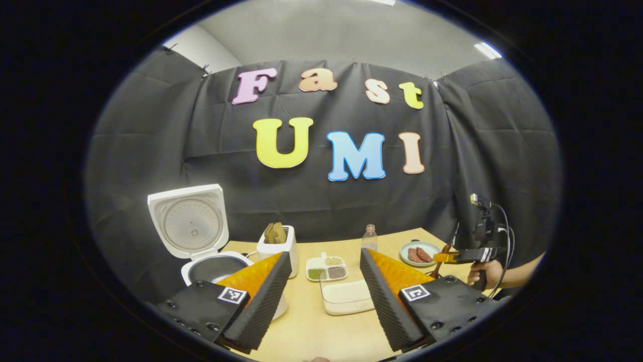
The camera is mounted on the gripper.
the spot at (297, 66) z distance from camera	0.832 meters
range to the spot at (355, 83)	0.855 meters
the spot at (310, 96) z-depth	0.862 meters
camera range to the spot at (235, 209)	0.873 meters
